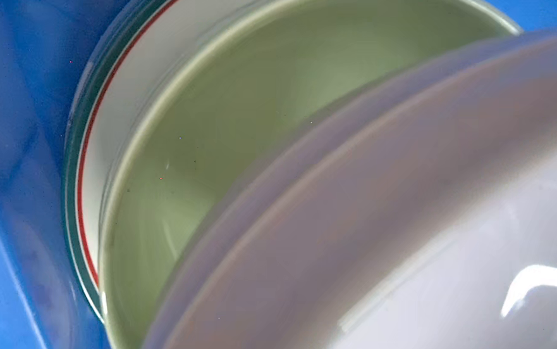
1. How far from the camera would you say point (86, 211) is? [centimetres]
16.5 centimetres.
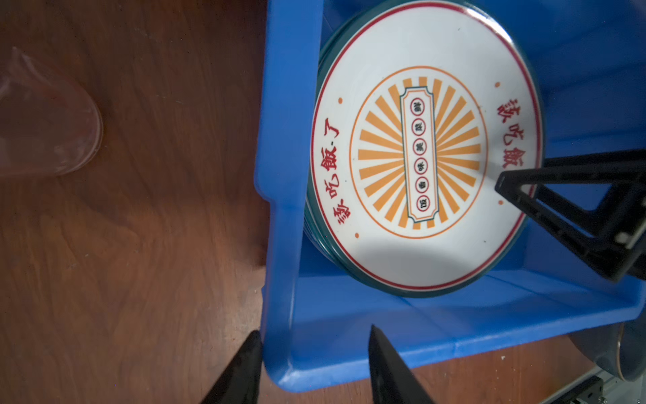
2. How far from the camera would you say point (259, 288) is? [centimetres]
18.8 centimetres.
